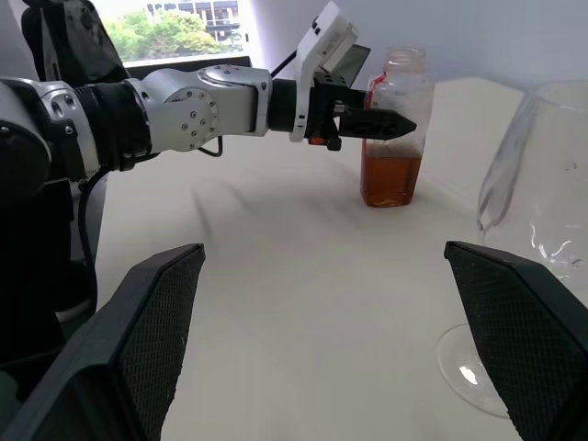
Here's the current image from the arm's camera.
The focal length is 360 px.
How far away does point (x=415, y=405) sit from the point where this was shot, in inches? I'd say 8.5 in.
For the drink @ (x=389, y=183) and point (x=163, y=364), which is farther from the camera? the drink @ (x=389, y=183)
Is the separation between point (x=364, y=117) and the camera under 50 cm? Yep
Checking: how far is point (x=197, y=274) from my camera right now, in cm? 9.7 cm, roughly.
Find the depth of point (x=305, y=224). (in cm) The depth is 37.9 cm.
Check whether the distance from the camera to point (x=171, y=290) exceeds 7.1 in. Nope
